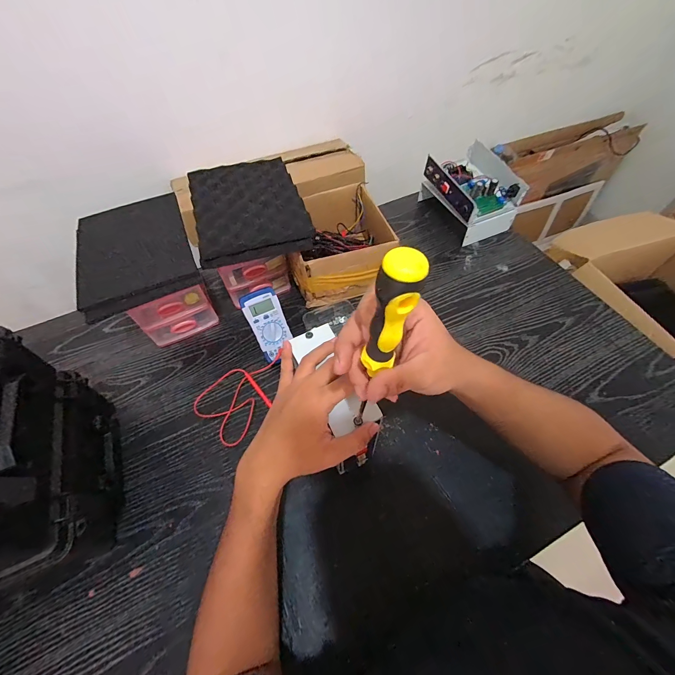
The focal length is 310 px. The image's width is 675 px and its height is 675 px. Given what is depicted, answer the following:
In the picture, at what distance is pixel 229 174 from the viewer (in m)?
0.652

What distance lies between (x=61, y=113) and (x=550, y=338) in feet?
5.187

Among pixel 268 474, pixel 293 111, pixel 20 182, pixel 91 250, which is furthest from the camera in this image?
pixel 293 111

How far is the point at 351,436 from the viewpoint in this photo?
332mm

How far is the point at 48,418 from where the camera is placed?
41.9 cm

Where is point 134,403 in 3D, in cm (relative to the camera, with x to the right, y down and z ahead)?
(-37.5, 12.2, 58.1)

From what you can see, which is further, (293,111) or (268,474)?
(293,111)

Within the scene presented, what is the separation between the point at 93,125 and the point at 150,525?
133.0 centimetres

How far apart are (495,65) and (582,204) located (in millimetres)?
932

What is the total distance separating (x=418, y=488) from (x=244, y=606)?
28.5 centimetres

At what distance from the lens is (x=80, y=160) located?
3.619ft

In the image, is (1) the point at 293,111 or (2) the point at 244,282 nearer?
(2) the point at 244,282

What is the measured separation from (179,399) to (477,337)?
598 mm

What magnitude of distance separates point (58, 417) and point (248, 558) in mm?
342

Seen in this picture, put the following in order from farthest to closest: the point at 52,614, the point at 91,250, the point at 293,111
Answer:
the point at 293,111, the point at 91,250, the point at 52,614

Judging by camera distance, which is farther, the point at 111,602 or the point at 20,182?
the point at 20,182

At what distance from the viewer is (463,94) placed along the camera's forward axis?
1.282 m

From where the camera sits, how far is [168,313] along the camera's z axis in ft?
1.986

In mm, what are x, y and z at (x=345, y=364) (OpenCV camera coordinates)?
(7, 21, 248)

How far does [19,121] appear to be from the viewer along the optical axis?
982 mm

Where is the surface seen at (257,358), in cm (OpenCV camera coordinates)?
(-16.0, 4.2, 63.2)

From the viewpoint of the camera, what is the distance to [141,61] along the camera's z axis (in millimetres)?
1077

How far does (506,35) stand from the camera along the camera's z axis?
1144 millimetres
